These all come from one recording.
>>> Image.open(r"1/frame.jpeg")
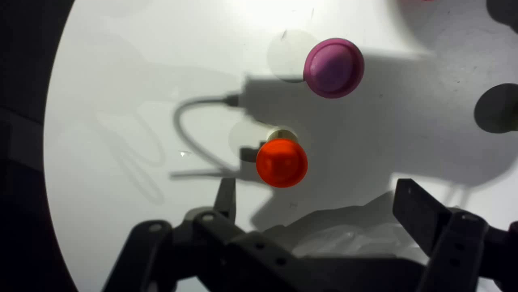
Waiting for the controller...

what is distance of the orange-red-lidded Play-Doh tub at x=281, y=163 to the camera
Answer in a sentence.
The range from the camera to the orange-red-lidded Play-Doh tub at x=281, y=163 is 30.0 cm.
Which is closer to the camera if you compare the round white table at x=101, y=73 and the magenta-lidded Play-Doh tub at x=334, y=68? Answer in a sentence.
The round white table at x=101, y=73 and the magenta-lidded Play-Doh tub at x=334, y=68 differ in depth, and the closer of them is the magenta-lidded Play-Doh tub.
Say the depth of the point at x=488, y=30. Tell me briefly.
The point at x=488, y=30 is at a depth of 28.1 cm.
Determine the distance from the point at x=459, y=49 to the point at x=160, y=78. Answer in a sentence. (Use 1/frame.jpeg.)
distance from the point at x=459, y=49 to the point at x=160, y=78 is roughly 30.8 cm
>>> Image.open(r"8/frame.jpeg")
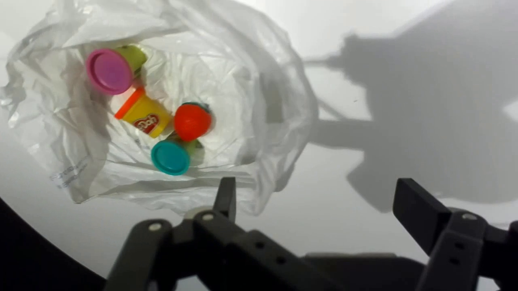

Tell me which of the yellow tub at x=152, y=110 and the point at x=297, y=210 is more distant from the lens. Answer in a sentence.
Of the yellow tub at x=152, y=110 and the point at x=297, y=210, the one sitting further away is the point at x=297, y=210.
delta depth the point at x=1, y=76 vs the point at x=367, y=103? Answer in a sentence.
Measured from the camera, the point at x=1, y=76 sits behind the point at x=367, y=103 by 5.6 cm.
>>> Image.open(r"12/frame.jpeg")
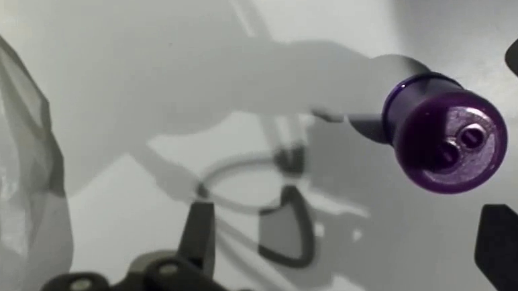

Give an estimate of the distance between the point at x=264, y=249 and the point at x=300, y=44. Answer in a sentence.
The real-world distance between the point at x=264, y=249 and the point at x=300, y=44 is approximately 12.2 cm.
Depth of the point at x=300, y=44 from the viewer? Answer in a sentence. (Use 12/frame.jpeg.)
Along the camera's viewing axis, the point at x=300, y=44 is 25.8 cm out.
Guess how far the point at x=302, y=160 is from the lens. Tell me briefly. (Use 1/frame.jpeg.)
The point at x=302, y=160 sits 29.9 cm from the camera.
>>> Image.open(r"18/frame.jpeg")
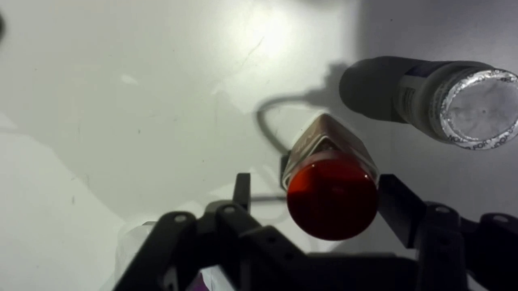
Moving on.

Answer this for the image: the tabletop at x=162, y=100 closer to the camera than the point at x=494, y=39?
No
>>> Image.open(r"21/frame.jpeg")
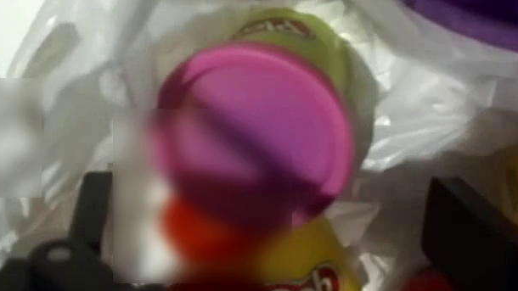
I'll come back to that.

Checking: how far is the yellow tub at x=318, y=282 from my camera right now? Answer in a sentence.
Measured from the camera, the yellow tub at x=318, y=282 is 19.3 cm away.
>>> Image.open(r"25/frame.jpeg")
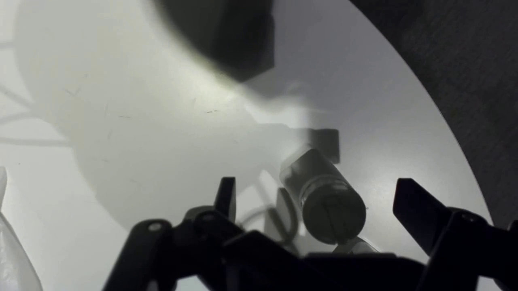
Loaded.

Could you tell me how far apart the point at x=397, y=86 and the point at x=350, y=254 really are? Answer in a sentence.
From the point at x=397, y=86 to the point at x=350, y=254 it is 19.4 cm.
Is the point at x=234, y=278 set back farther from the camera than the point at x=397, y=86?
No
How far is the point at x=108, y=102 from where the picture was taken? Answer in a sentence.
The camera is separated from the point at x=108, y=102 by 27.5 cm.
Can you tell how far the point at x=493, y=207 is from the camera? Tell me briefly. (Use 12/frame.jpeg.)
The point at x=493, y=207 sits 15.1 cm from the camera.
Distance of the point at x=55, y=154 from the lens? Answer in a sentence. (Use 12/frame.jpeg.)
The estimated depth of the point at x=55, y=154 from the camera is 29.1 cm.
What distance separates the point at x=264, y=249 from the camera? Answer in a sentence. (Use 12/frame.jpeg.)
The point at x=264, y=249 lies at roughly 29.4 cm from the camera.
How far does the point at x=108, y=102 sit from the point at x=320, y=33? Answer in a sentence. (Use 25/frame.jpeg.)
Going straight from the point at x=320, y=33 to the point at x=108, y=102 covers 20.1 cm.
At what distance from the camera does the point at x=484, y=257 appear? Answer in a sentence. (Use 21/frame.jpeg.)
By my estimate, the point at x=484, y=257 is 14.3 cm from the camera.
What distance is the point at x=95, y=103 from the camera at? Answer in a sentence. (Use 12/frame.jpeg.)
The range from the camera to the point at x=95, y=103 is 27.9 cm.
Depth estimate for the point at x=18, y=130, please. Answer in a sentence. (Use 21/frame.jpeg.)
Relative to the camera, the point at x=18, y=130 sits at a depth of 14.0 cm.
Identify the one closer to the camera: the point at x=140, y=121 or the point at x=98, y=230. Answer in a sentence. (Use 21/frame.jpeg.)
From the camera's viewpoint, the closer of the point at x=140, y=121 and the point at x=98, y=230 is the point at x=98, y=230.
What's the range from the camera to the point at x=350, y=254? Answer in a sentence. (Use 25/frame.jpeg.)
From the lens, the point at x=350, y=254 is about 9.8 cm away.
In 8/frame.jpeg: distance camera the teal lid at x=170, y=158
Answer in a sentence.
The teal lid at x=170, y=158 lies at roughly 37.8 cm from the camera.
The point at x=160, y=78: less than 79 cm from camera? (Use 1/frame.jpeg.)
Yes
